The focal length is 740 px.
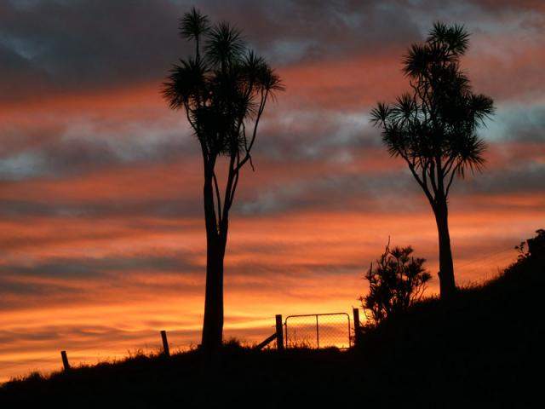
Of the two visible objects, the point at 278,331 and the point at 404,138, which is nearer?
the point at 278,331

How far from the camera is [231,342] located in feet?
106

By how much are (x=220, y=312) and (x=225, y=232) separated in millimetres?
3475

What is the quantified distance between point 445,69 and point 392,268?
13.8 m

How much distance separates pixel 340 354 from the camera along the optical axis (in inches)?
1040

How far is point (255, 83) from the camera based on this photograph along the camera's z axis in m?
34.2

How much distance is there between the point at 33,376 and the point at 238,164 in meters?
13.3

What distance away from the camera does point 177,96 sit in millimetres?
33438

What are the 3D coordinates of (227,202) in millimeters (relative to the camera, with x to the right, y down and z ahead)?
(-1970, -94, 32750)

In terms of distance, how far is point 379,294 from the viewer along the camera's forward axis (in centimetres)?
2769

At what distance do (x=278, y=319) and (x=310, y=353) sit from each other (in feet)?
5.79

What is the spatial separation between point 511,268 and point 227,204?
41.8 ft

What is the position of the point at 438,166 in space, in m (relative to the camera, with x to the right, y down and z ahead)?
(7.99, -1.83, 35.84)

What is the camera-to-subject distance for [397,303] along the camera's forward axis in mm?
27750

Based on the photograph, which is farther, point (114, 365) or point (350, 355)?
point (114, 365)

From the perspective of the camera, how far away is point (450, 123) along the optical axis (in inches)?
1438

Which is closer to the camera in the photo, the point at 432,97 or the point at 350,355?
the point at 350,355

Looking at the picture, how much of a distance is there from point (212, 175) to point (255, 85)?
4.74m

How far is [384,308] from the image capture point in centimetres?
2773

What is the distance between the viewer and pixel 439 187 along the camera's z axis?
116ft

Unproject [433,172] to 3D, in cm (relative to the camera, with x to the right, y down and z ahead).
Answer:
(775, -154, 3588)
